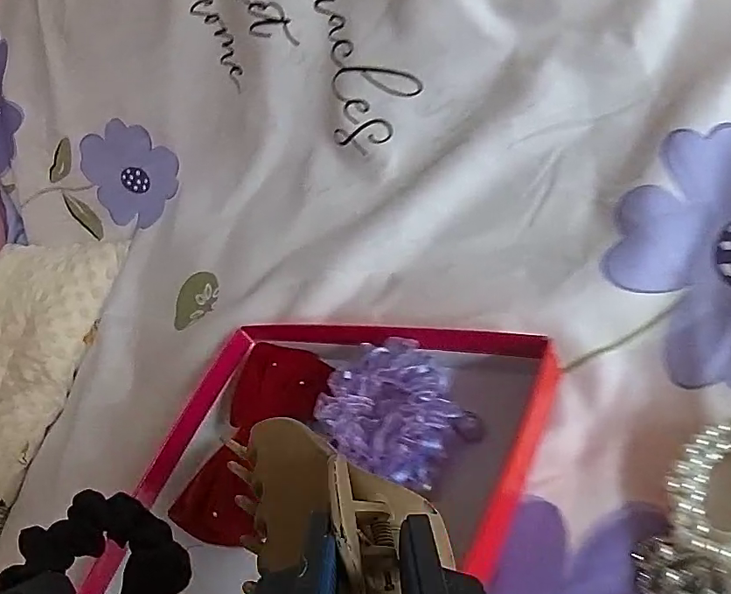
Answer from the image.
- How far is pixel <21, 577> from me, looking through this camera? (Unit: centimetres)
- 14.9 centimetres
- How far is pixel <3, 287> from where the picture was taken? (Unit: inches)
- 22.7 inches
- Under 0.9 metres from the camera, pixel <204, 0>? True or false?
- true
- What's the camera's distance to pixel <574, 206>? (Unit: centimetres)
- 28.5 centimetres
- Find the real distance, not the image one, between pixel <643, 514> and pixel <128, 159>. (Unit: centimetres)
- 56.0 centimetres
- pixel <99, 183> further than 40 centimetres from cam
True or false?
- true
